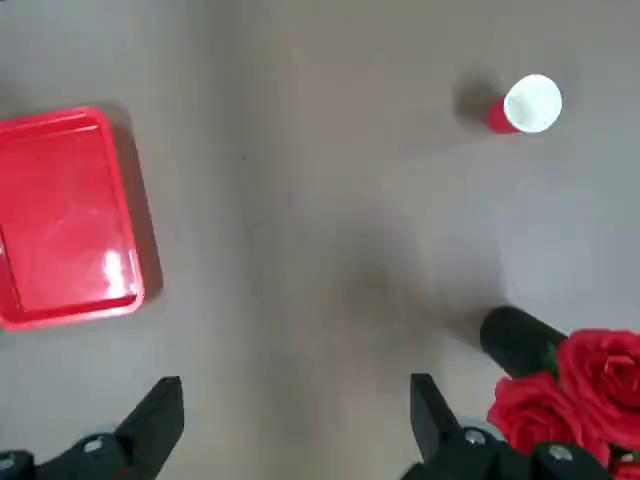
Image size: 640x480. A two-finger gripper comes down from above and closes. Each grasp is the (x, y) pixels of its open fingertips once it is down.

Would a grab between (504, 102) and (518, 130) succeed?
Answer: No

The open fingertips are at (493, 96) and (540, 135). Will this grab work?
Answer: Yes

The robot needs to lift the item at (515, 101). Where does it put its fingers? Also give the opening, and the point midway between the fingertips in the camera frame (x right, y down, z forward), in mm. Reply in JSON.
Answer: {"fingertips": [[510, 80], [535, 138]], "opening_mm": 90, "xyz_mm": [289, -189, 551]}

